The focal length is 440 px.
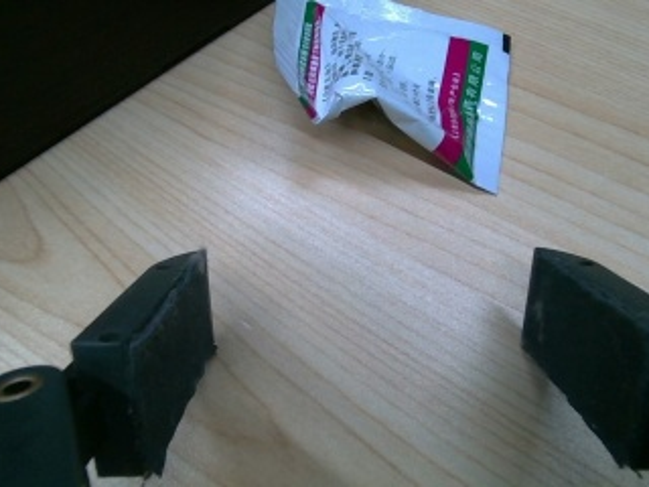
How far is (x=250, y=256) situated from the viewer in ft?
0.37

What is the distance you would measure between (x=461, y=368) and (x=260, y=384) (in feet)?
0.15

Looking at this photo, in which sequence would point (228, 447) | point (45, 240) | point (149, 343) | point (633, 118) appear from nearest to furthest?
1. point (149, 343)
2. point (228, 447)
3. point (45, 240)
4. point (633, 118)

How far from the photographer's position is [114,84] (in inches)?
5.34

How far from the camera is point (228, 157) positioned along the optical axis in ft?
0.43

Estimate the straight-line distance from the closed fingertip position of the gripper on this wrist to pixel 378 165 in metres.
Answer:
0.04

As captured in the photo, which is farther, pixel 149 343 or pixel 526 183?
pixel 526 183

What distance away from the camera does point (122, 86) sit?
138 millimetres

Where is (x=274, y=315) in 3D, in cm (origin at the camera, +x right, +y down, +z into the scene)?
(-1.2, 1.7, 10.6)

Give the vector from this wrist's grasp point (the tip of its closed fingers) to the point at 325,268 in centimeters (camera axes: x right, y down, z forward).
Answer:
(-1.0, -0.2, 0.0)

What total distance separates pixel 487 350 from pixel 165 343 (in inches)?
2.82

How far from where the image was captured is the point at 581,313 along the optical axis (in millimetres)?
72

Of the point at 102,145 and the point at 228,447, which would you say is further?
the point at 102,145

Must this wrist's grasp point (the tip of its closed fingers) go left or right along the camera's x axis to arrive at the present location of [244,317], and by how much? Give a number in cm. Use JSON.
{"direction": "left", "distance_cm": 3.0}

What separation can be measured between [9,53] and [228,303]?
82 millimetres

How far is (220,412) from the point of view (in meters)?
0.10

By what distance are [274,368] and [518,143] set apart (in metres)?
0.10

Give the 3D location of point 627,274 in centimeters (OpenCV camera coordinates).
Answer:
(7.8, 0.8, 11.1)

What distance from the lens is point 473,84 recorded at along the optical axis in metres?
0.14

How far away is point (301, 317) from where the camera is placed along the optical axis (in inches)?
4.17

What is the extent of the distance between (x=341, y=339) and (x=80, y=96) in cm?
10.3

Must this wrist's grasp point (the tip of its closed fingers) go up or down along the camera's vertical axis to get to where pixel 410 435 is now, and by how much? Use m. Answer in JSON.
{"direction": "down", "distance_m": 0.032}

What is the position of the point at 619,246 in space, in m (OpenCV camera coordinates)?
(0.079, 0.001, 0.115)

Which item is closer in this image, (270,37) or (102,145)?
(102,145)

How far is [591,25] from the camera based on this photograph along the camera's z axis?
0.16m

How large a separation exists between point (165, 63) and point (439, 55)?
0.295 feet

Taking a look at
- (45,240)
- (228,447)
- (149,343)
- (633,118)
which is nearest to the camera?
(149,343)
